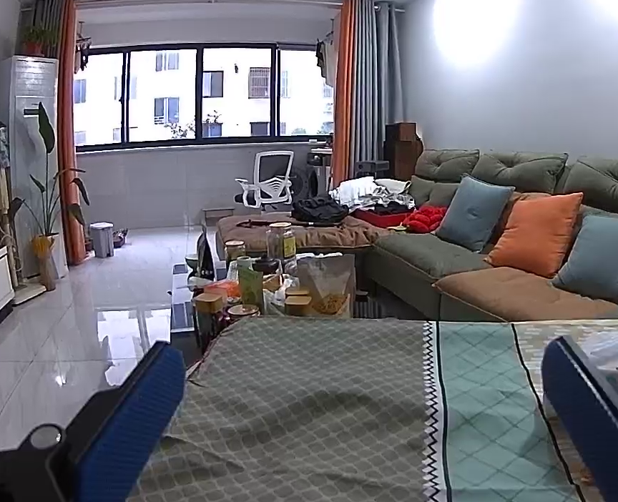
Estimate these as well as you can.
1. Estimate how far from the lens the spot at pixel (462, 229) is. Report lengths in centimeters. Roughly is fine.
218 centimeters
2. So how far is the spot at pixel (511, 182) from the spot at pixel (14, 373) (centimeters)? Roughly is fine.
263 centimeters
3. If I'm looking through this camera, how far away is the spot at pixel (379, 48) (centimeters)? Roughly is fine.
360 centimeters
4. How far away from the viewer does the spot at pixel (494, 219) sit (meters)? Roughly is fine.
2.05 meters
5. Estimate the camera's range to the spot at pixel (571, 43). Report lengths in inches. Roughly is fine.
73 inches
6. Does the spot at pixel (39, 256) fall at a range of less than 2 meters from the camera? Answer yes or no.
No
